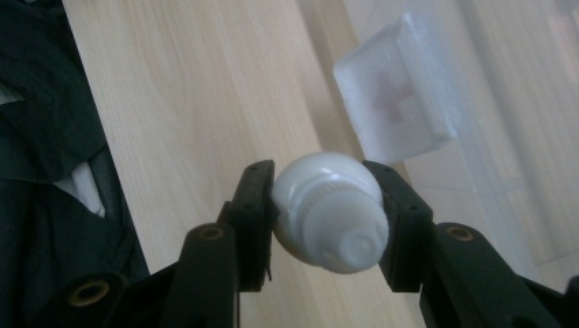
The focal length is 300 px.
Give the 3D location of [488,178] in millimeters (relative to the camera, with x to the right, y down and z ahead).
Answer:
(159, 11, 234)

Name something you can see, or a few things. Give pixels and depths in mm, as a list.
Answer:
- white tube (331, 213): 68 mm

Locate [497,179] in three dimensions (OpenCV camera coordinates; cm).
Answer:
(16.7, 1.2, 23.4)

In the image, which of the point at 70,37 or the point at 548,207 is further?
the point at 70,37

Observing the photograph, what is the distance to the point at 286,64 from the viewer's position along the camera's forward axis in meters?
0.23

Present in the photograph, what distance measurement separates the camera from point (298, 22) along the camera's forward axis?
0.760 ft

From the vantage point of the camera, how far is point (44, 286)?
11.72 inches

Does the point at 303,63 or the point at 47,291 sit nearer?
the point at 303,63

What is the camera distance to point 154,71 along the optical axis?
0.765 feet

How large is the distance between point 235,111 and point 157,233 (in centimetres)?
11.4

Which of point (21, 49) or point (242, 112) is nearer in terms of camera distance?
point (242, 112)

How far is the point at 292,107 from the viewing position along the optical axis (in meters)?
0.23

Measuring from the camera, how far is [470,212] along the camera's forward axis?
0.767ft

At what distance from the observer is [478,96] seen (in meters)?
0.23

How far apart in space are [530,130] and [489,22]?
0.300 ft

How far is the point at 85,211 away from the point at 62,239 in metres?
0.04

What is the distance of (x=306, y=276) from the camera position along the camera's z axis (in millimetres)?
234

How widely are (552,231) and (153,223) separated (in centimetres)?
31.7
